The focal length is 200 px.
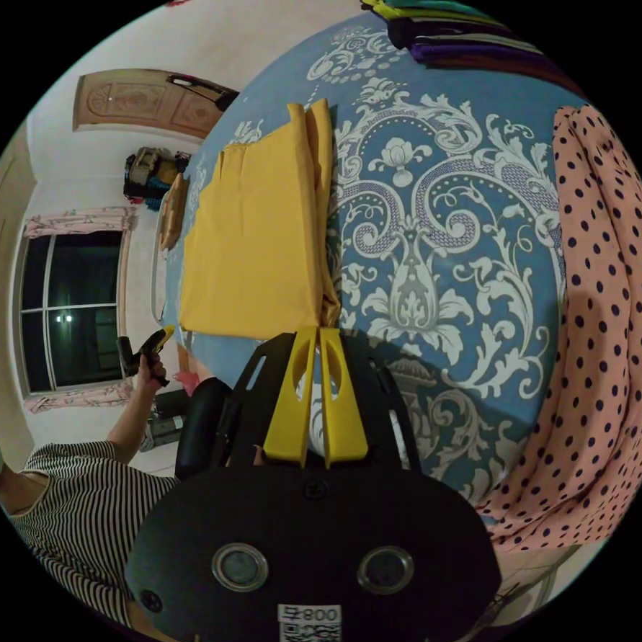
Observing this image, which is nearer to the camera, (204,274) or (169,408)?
(204,274)

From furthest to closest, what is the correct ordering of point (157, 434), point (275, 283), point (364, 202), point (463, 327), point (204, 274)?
point (157, 434) → point (204, 274) → point (275, 283) → point (364, 202) → point (463, 327)

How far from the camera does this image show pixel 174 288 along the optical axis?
1068mm

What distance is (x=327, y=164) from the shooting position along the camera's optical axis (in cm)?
24.5

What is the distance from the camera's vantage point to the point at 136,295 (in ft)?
9.37

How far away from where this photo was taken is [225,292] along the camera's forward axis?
46.5 centimetres

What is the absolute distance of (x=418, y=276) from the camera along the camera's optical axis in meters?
0.19

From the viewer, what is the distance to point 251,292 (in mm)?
380

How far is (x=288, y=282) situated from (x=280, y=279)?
21mm

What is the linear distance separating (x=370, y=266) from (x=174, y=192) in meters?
1.39

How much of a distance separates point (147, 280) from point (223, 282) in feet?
13.25

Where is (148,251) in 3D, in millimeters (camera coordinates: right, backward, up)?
(-3331, -2942, 1400)

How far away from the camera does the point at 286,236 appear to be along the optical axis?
30.7cm

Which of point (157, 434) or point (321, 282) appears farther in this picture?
point (157, 434)

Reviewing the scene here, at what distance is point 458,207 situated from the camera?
0.515 ft

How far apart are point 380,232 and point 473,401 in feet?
0.67

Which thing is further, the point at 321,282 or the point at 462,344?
the point at 321,282

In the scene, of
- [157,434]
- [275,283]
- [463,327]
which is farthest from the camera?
[157,434]

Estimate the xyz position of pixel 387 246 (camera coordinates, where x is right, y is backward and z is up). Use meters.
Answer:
(0.074, -0.213, 0.085)

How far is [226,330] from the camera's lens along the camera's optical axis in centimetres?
46.1

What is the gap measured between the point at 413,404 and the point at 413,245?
0.17m

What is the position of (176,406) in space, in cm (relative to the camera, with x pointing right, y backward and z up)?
(-277.1, -306.5, -159.0)

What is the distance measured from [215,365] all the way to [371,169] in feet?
2.04
